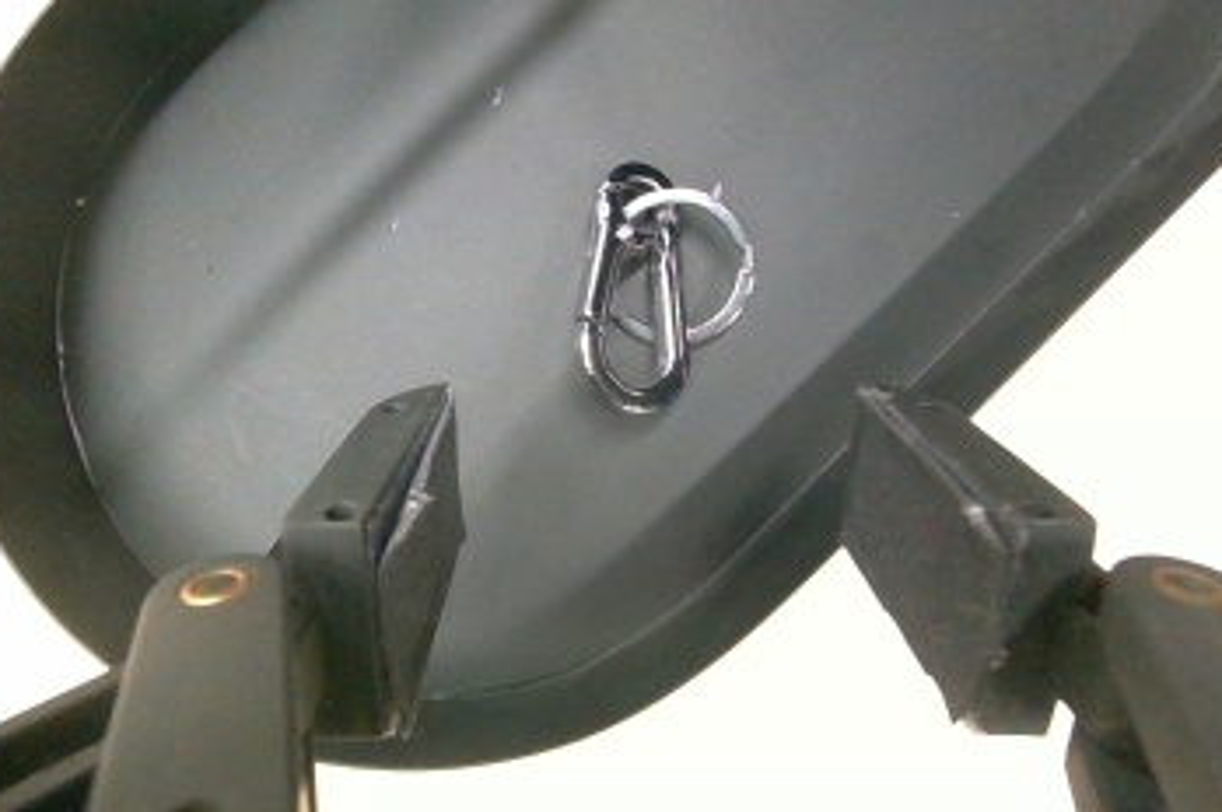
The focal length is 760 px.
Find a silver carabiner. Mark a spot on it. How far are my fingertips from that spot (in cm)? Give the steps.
Where the fingertips would meet: at (646, 442), depth: about 11.4 cm
Silver carabiner: at (621, 243), depth: about 15.1 cm
Ahead = object depth - fingertip depth = 15.1 - 11.4 = 3.7 cm
Right of the fingertips: about -0.2 cm
Down from the fingertips: about -3.7 cm
Straight-line distance = sqrt(ahead^2 + right^2 + down^2) = sqrt(3.7^2 + (-0.2)^2 + (-3.7)^2) = 5.2 cm
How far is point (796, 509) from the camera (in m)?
0.15
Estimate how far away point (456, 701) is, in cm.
14.7
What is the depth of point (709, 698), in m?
0.15
